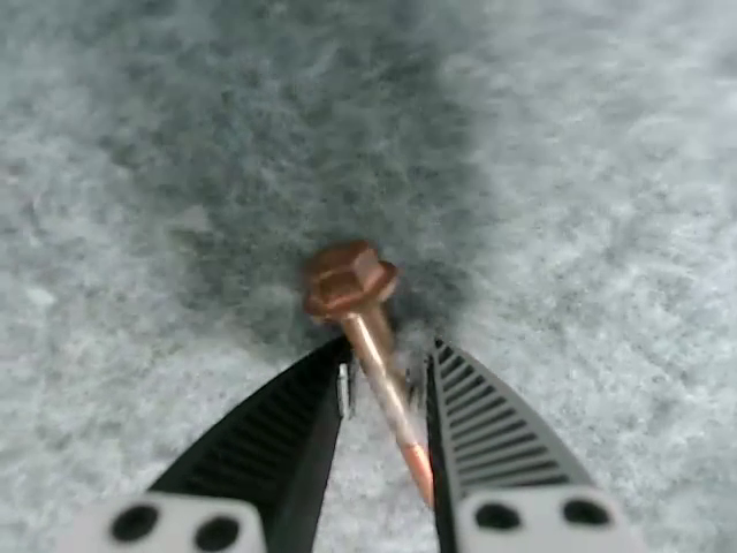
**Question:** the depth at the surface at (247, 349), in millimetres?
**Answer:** 127 millimetres

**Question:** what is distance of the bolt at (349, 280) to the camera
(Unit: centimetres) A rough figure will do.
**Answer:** 11 centimetres

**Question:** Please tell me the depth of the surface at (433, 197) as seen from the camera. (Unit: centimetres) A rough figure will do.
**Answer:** 12 centimetres

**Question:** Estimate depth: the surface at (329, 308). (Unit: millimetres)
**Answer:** 113 millimetres

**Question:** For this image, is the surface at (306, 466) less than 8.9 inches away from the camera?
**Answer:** yes

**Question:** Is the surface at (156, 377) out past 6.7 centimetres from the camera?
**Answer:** yes

